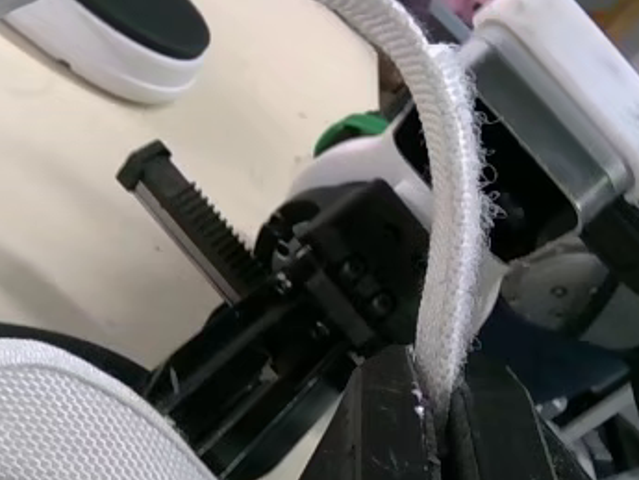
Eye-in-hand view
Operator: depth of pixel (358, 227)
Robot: 16.4 cm from the camera.
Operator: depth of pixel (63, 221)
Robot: 22.9 cm from the camera.
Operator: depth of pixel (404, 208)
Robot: 17.0 cm from the camera.
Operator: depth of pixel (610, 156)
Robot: 12.6 cm from the camera.
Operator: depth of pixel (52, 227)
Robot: 22.4 cm from the camera.
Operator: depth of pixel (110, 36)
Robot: 28.5 cm from the camera.
